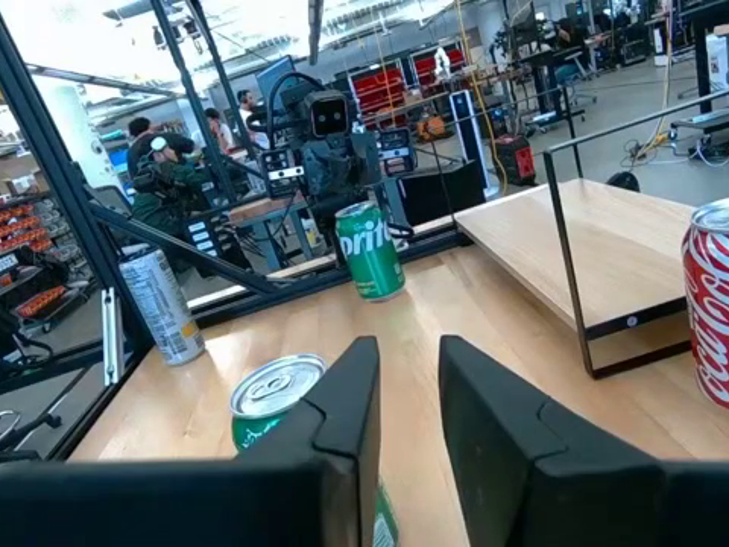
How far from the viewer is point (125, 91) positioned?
4126 mm

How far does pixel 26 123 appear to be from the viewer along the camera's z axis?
0.646 metres

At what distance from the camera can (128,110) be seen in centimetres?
415.6

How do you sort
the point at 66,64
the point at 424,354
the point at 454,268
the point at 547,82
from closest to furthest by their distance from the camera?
1. the point at 424,354
2. the point at 454,268
3. the point at 66,64
4. the point at 547,82

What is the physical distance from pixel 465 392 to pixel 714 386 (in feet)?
0.948

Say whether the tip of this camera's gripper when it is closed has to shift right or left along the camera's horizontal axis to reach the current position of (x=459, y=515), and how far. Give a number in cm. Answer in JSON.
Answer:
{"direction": "right", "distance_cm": 4.6}

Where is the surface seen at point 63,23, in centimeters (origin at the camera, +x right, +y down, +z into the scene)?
(-238.7, -197.7, 386.0)

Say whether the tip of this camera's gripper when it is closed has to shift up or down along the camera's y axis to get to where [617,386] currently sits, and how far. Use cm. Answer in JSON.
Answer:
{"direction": "down", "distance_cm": 6.3}

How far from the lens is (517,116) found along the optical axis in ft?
13.815

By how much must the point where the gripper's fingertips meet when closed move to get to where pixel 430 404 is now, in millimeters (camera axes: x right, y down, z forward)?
(44, 89, 294)

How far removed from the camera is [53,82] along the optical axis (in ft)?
12.781

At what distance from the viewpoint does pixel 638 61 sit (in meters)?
4.686

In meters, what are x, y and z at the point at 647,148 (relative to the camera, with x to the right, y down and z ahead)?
(2.230, -0.985, 3.852)

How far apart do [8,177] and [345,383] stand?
4.834m

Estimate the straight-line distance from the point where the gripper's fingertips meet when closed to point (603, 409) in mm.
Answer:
285

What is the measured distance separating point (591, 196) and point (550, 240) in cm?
15.1

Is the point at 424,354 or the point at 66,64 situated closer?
the point at 424,354

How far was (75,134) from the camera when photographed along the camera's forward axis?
13.109ft

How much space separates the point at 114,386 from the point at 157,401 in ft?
0.450

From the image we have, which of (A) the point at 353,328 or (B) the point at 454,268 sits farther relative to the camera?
(B) the point at 454,268

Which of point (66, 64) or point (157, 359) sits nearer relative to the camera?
point (157, 359)

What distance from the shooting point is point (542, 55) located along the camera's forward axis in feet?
13.920

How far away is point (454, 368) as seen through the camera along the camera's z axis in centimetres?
9.4

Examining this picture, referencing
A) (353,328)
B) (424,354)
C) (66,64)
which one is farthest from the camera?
(66,64)

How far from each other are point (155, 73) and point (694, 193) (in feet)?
13.687

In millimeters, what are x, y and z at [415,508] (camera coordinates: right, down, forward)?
(32, 148, 308)

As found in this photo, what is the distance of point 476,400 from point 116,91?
188.36 inches
